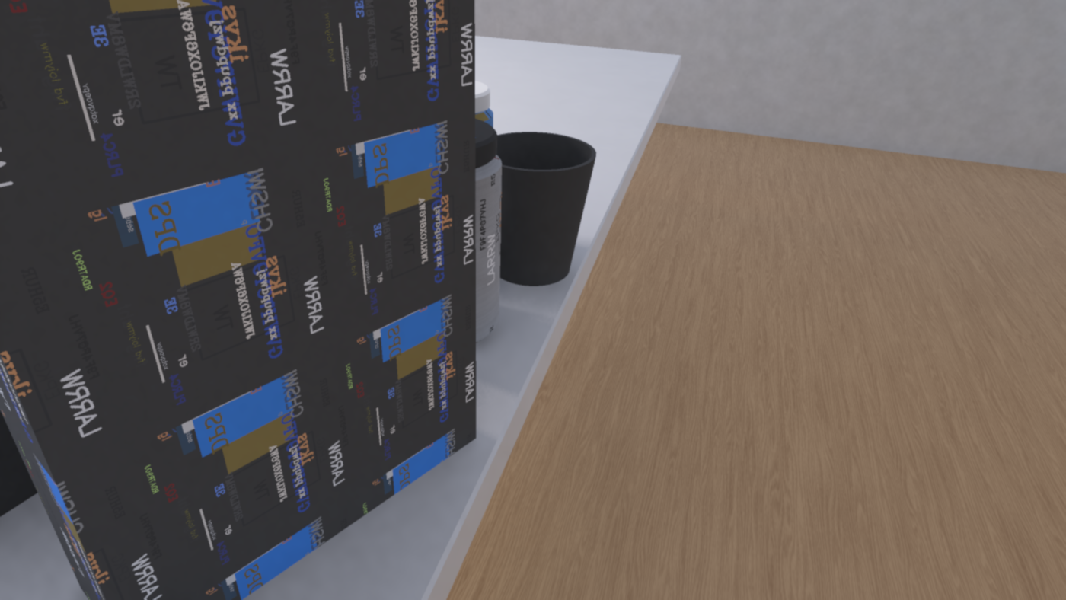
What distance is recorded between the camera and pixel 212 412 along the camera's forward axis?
0.810 ft

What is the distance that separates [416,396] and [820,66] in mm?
2869

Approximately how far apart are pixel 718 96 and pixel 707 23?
11.64 inches

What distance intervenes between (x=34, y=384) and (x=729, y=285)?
1.730m

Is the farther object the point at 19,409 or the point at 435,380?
the point at 435,380

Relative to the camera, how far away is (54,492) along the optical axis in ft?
0.738

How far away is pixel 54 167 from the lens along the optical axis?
0.597 ft

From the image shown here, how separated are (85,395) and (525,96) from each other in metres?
0.878

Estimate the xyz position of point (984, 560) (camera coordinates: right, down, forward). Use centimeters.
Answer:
(69.7, 40.2, 107.1)

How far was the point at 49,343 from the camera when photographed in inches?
7.76

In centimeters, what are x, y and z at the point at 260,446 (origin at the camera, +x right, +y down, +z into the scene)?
(-10.6, 5.7, 26.9)

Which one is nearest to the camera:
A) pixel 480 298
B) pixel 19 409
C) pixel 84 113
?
pixel 84 113

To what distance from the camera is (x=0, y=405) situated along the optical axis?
239mm

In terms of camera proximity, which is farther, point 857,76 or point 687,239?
point 857,76

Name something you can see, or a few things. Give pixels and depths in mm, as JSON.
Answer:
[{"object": "cup", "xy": [541, 204], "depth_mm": 488}]

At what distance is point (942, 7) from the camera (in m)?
2.541

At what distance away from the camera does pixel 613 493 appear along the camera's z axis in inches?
45.75

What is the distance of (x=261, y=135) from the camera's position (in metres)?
0.223
